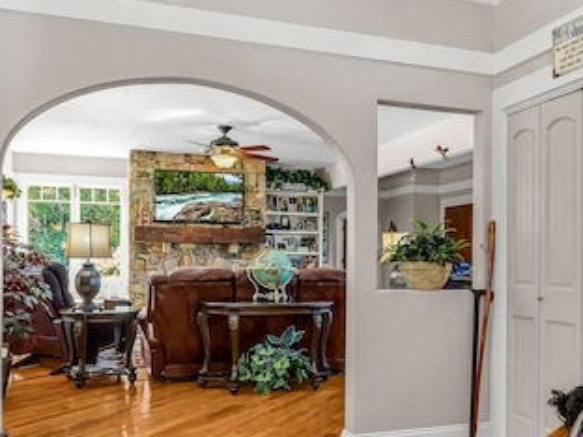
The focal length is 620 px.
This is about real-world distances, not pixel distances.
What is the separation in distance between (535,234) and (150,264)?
21.6 feet

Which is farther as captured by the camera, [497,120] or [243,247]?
[243,247]

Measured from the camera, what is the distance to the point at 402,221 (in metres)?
9.29

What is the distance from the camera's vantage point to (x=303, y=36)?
3471mm

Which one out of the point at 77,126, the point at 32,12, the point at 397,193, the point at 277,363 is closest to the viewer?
the point at 32,12

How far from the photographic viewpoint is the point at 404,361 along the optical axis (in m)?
3.48

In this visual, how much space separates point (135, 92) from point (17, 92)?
317 cm

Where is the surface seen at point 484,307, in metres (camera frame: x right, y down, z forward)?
(1.14, 0.52, 3.53)

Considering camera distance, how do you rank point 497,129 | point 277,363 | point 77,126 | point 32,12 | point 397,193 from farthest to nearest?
point 397,193 > point 77,126 > point 277,363 > point 497,129 > point 32,12

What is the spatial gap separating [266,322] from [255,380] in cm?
56

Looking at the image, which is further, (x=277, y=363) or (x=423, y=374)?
(x=277, y=363)

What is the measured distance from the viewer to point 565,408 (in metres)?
1.28

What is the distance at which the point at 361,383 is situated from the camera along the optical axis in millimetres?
3386

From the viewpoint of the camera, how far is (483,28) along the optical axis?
3750 mm

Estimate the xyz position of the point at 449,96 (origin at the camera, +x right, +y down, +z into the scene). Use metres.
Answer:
(0.95, -0.72, 3.67)

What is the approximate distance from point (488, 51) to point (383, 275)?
6.18 meters

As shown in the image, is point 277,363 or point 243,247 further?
point 243,247

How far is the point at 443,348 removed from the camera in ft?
11.6

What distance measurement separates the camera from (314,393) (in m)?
5.02

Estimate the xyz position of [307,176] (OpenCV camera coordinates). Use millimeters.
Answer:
(287, -660, 10038)

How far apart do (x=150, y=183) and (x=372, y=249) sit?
609 cm

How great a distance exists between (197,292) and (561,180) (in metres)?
3.31

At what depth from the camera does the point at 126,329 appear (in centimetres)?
563
